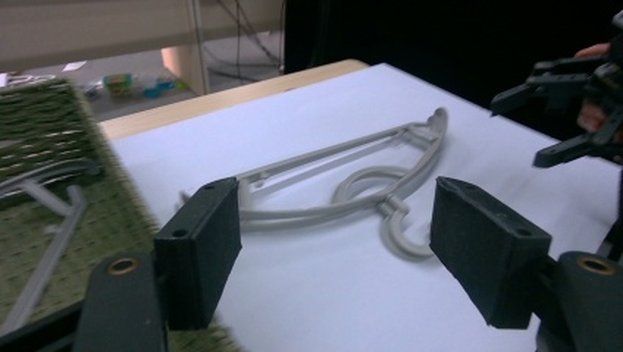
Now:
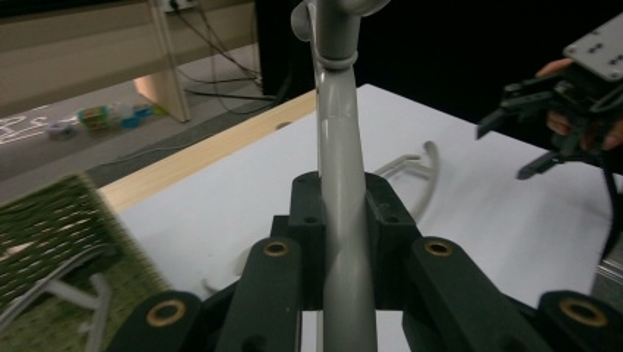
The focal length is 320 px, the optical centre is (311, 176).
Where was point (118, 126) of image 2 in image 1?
[140, 95]
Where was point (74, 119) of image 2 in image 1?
[99, 83]
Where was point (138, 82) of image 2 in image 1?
[165, 56]
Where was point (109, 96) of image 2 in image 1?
[136, 66]
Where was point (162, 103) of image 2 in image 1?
[185, 78]
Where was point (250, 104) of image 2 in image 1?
hidden
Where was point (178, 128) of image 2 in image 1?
hidden
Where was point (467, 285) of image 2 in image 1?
on the gripper
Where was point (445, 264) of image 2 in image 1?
on the gripper
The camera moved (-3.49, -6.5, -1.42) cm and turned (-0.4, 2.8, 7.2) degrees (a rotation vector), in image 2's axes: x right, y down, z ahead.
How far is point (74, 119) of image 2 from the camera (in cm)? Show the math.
In image 1: (99, 83)
Lens distortion: small
Corrected for the turn = (99, 83) rotated by (0.4, -2.8, -7.2) degrees = (65, 107)
Parallax in y = 107 - 119 = -12 px
Pixels from centre = 107 - 176 = -69 px
Depth = (focal length · move down - pixels from centre · move ahead) / parallax = (320 · (-6.5) - (-69) · (-1.42)) / (-12) = (-2080 - 97.98) / (-12) = -2177.98 / (-12) = 181.5 cm
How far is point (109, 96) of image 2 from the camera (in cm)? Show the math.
In image 1: (136, 66)
Lens distortion: small
Corrected for the turn = (136, 66) rotated by (0.4, -2.8, -7.2) degrees = (102, 85)
Parallax in y = 85 - 96 = -11 px
Pixels from centre = 85 - 176 = -91 px
Depth = (focal length · move down - pixels from centre · move ahead) / parallax = (320 · (-6.5) - (-91) · (-1.42)) / (-11) = (-2080 - 129.22) / (-11) = -2209.22 / (-11) = 200.8 cm
